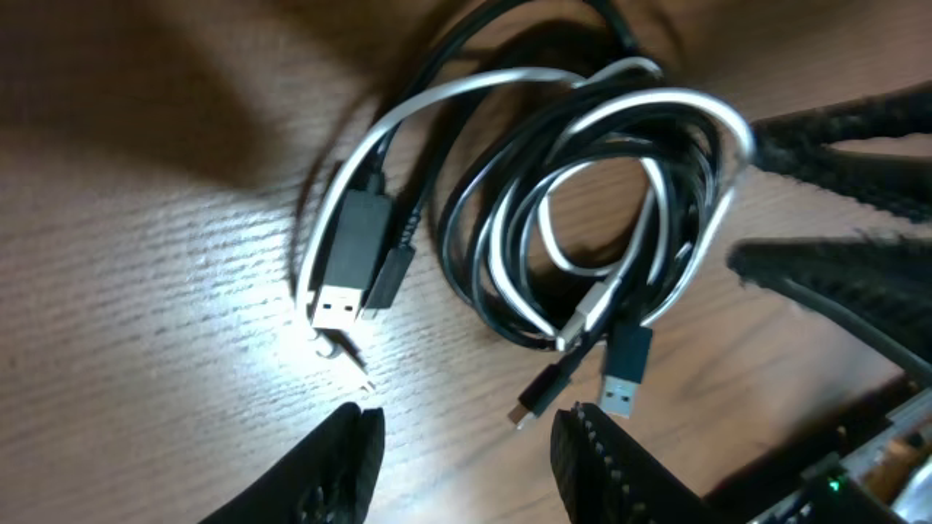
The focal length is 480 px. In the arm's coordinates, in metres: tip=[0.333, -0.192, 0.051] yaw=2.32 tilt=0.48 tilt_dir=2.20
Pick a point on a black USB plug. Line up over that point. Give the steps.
Black USB plug: pixel (629, 336)
Where the gripper would land: (383, 298)
Gap right in the picture ~ 0.084 m
Gap up in the picture ~ -0.030 m
Picture right, in the arm's axes = (cos(yaw), sin(yaw)) = (cos(2.32), sin(2.32)) = (-0.681, 0.732)
Picture up, in the arm's axes = (-sin(yaw), cos(yaw)) = (-0.732, -0.681)
Move = gap right * picture right + gap up * picture up = 0.084 * (-0.681, 0.732) + (-0.030) * (-0.732, -0.681) = (-0.035, 0.082) m
New position = tip + move = (0.333, -0.192) + (-0.035, 0.082) = (0.298, -0.110) m
Length of the move = sqrt((-0.035)**2 + 0.082**2) = 0.089 m
Lined up before the move (within 0.02 m)? 0.089 >= 0.02, so no
